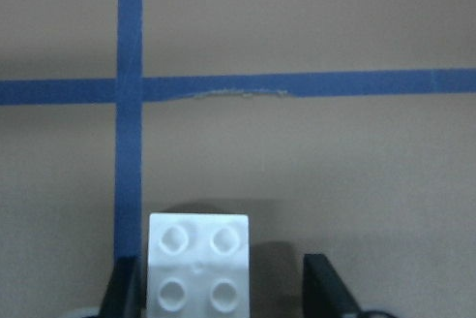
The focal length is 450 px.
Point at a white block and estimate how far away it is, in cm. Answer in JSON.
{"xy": [198, 251], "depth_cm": 13.9}
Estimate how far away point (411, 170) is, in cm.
16.5
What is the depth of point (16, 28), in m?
0.180
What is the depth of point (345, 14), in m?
0.180
